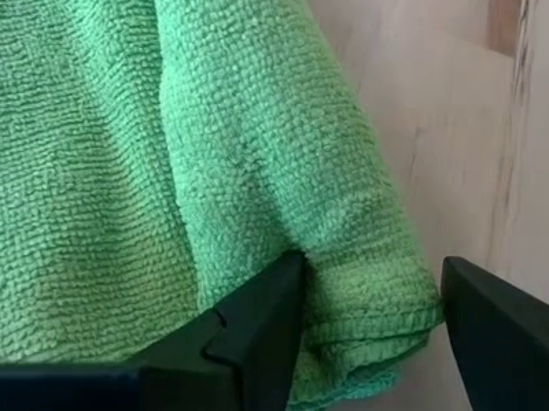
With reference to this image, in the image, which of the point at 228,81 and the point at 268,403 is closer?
the point at 268,403

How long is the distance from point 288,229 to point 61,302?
0.057m

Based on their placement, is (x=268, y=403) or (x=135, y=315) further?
(x=135, y=315)

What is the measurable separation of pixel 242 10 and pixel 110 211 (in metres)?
0.061

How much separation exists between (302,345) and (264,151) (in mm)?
45

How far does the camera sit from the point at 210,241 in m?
0.106

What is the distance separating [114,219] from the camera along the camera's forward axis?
0.400 ft

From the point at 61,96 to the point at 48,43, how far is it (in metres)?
0.018

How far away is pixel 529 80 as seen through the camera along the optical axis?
0.132 meters

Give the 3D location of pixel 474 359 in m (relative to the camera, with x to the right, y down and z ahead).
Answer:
(0.040, 0.031, 0.083)

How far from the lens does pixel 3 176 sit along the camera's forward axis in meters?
0.123

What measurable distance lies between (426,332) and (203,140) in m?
0.067

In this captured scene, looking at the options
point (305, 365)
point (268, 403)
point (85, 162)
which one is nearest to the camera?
point (268, 403)

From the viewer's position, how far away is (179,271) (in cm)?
11.6

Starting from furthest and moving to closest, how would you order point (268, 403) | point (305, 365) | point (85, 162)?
point (85, 162) → point (305, 365) → point (268, 403)

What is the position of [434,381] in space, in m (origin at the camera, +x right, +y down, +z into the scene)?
(0.040, 0.044, 0.106)

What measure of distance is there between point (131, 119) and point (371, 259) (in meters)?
0.076

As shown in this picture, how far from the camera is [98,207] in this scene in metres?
0.122

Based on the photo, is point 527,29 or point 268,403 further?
point 527,29

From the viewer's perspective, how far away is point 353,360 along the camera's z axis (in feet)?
0.308

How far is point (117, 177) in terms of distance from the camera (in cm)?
12.5

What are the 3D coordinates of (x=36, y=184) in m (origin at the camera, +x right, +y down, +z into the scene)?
(-0.059, -0.005, 0.122)

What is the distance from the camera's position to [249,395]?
6.4 cm
